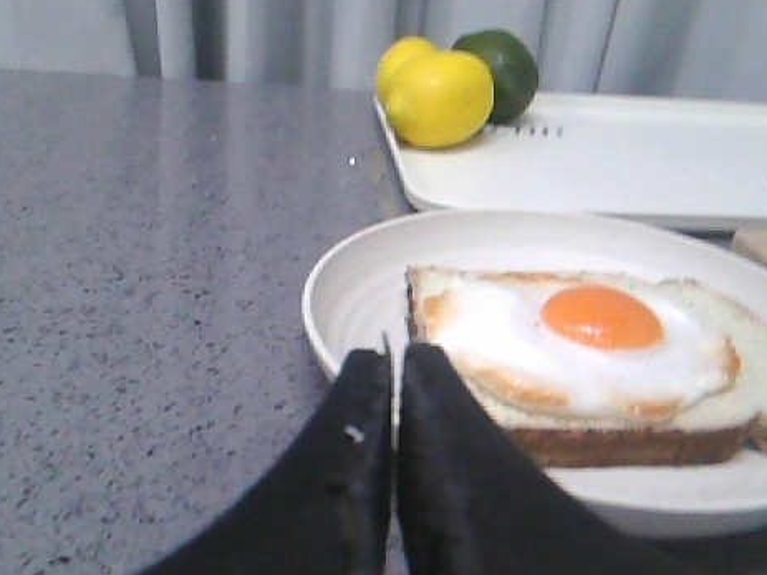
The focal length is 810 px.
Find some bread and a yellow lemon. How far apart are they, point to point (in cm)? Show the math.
Bread: at (761, 411), depth ≈ 26.2 cm
Yellow lemon: at (441, 93), depth ≈ 52.7 cm
Offset in the image plane ≈ 16.4 cm
Depth offset = 52.7 - 26.2 = 26.5 cm
Straight-line distance = √(offset in the image plane² + depth offset²) = √(16.4² + 26.5²) = 31.2 cm
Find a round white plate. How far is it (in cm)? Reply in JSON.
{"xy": [355, 287], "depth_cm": 32.7}
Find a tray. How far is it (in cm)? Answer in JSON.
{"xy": [668, 163], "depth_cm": 57.2}
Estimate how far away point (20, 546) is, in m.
0.21
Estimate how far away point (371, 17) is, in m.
0.70
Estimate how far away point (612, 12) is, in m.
0.72
